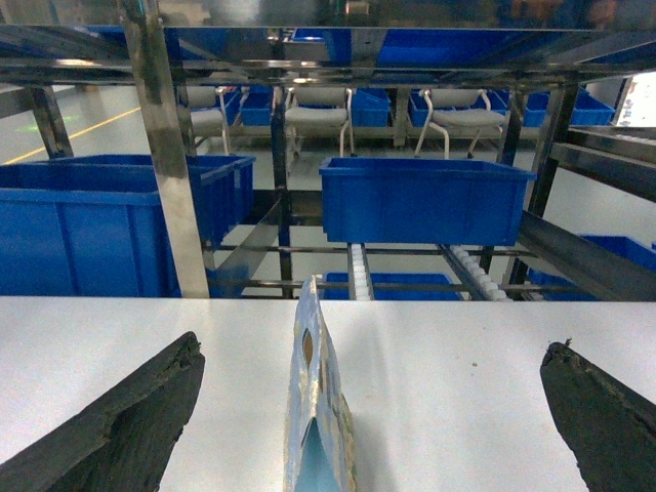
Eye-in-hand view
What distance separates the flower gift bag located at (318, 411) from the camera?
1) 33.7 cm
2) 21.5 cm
2) 21.5 cm
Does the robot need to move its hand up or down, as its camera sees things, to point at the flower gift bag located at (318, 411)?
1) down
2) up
1) down
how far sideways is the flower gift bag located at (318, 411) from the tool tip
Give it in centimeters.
left 1.9 cm
